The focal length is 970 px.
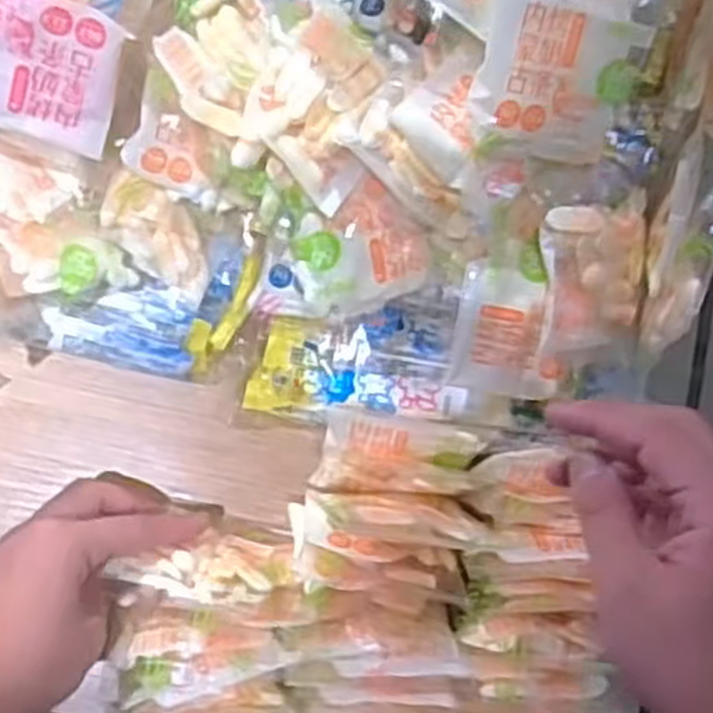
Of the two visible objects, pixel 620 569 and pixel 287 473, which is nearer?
pixel 620 569

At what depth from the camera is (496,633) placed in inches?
19.99

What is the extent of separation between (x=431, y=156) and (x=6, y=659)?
0.301 m

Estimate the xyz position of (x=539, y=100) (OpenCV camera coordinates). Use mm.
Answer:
(87, -121, 465)

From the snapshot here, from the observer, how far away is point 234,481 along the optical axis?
578 mm

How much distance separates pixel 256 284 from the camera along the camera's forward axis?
0.539 m

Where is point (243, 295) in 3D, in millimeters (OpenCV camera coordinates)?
(-63, -34, 541)

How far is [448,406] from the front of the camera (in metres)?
0.544

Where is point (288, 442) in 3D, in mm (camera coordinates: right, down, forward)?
(-41, 52, 582)

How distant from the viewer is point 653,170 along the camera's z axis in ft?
1.804

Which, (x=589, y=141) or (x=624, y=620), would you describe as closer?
(x=624, y=620)

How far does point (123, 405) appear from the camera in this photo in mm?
573

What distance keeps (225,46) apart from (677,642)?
1.072 feet

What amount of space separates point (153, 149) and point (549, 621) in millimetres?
317

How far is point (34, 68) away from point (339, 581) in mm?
289

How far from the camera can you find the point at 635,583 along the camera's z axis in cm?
36.8

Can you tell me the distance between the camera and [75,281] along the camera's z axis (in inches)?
19.48

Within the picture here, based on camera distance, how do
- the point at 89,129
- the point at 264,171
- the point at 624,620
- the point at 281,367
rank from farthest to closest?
the point at 281,367, the point at 264,171, the point at 89,129, the point at 624,620

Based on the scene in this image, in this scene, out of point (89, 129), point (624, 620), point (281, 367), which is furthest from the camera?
point (281, 367)

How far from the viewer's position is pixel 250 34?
470mm

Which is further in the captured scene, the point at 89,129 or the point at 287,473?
the point at 287,473

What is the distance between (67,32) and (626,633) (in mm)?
335

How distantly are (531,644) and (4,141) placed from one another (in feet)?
1.190
